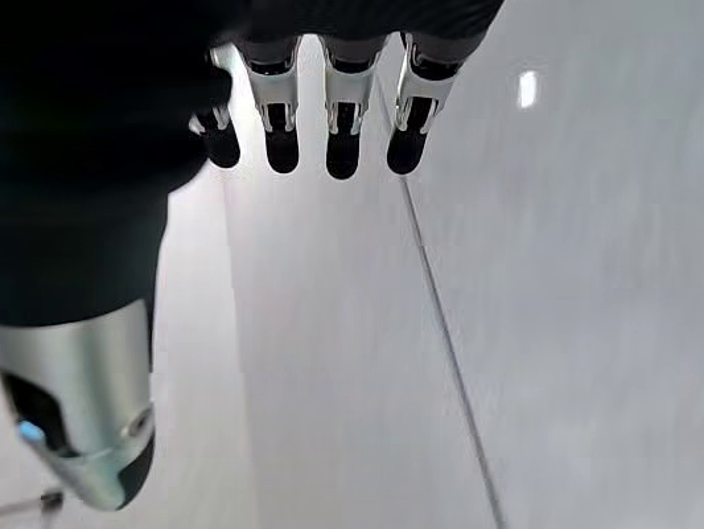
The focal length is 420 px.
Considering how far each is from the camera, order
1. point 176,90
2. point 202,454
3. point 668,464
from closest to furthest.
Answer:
point 176,90 < point 668,464 < point 202,454

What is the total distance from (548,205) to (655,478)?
0.32 meters

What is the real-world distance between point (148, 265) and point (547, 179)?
57.1 cm

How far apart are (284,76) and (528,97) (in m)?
0.54

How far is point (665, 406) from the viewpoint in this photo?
1.436 ft

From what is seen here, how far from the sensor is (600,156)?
51.7 cm

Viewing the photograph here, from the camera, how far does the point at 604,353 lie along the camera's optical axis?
0.49 meters

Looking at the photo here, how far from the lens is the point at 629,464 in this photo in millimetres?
455

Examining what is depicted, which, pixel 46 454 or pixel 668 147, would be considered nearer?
pixel 46 454

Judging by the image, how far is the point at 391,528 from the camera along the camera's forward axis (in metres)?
0.65

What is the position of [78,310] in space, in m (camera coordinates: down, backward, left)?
(0.007, -0.061, 0.042)

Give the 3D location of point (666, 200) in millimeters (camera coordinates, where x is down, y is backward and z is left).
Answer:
(-65, -463, -324)

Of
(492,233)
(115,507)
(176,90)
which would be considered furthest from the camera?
(492,233)

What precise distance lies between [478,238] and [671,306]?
23.2 cm

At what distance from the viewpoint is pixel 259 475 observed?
0.87m

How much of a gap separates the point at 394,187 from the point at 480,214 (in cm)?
15.8

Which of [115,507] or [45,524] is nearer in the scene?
[115,507]

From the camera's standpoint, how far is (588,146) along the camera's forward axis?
1.735 feet

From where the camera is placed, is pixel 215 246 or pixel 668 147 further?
pixel 215 246

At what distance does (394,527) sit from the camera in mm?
651

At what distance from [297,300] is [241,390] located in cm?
26.1

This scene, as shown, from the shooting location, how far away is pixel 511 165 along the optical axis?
59.0 centimetres

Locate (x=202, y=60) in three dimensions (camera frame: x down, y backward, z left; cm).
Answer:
(-3.0, -6.2, 2.2)
